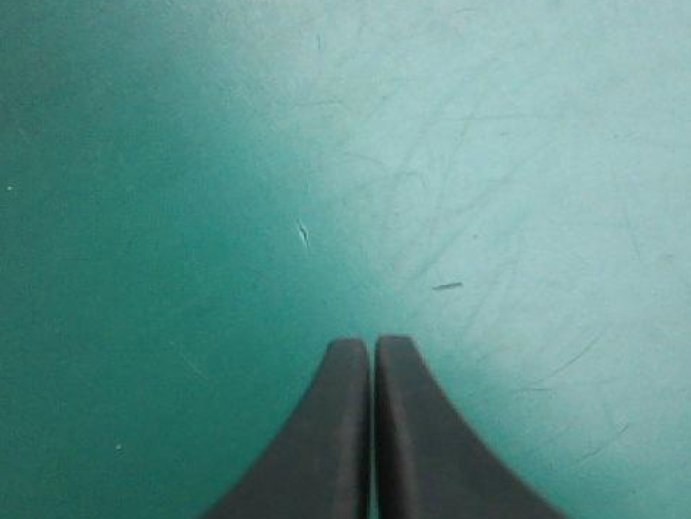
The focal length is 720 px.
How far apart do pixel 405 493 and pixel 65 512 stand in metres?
0.191

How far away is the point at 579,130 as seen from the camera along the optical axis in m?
0.228

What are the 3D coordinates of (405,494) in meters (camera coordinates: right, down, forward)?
(0.006, 0.024, 0.076)

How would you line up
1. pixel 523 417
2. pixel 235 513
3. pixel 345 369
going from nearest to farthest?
pixel 235 513
pixel 345 369
pixel 523 417

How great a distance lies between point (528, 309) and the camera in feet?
0.731

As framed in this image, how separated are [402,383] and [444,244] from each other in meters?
0.134

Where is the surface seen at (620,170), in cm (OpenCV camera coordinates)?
(8.7, -2.8, 22.5)

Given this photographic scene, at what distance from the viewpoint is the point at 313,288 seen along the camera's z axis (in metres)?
0.234

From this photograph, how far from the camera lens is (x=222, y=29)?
0.828 ft

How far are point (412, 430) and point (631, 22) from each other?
19.4cm

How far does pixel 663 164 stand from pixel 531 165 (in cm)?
4.1

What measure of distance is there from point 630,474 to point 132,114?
0.643ft

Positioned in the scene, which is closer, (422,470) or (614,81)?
(422,470)

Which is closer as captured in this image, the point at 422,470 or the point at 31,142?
the point at 422,470

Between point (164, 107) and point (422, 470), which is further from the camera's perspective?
point (164, 107)

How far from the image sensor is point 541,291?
223 millimetres

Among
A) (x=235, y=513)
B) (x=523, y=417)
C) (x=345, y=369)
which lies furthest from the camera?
(x=523, y=417)

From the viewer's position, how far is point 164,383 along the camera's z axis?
23.6cm

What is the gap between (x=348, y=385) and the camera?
0.100 m

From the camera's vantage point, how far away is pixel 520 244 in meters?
0.226

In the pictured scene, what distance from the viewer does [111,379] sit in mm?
239

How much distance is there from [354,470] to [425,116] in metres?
0.171

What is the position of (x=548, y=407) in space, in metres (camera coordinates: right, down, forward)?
(0.060, 0.044, 0.218)
